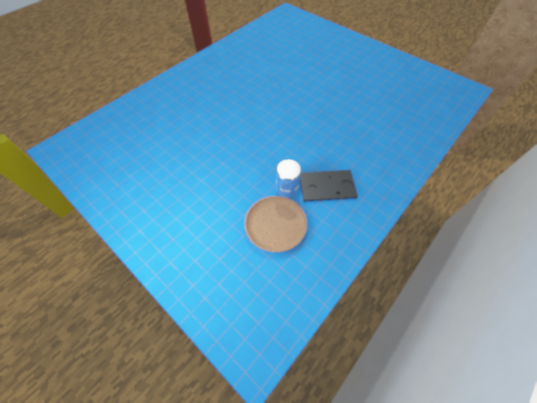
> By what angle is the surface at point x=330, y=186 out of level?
0°.
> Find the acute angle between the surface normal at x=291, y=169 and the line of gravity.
0°.
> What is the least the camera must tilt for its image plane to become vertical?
59°.
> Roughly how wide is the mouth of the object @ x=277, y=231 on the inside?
177 mm.
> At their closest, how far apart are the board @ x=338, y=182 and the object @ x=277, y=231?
31 mm.
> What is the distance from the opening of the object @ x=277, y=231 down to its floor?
16 mm.
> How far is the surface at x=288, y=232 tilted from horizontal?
0°.
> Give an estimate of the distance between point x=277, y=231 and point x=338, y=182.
268 mm.
